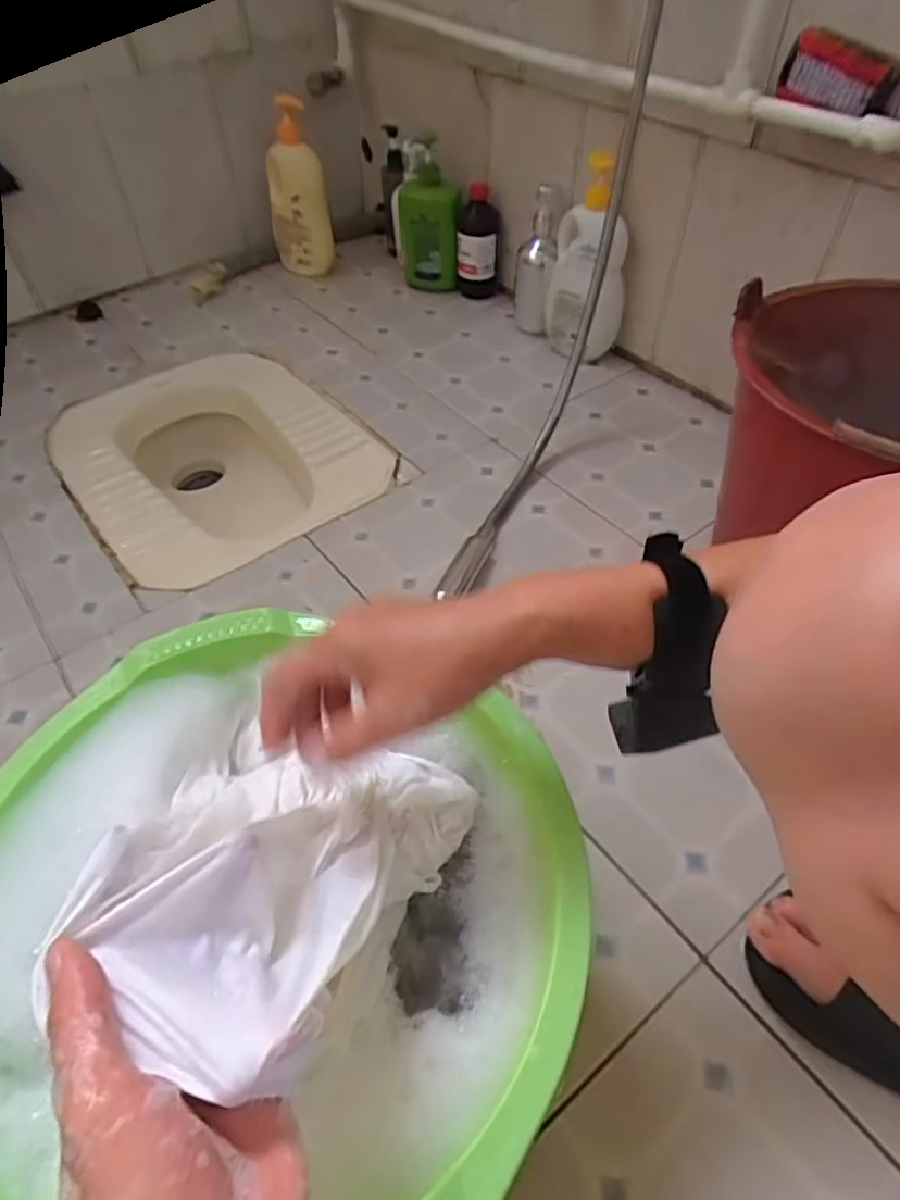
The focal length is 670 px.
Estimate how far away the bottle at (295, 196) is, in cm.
117.5
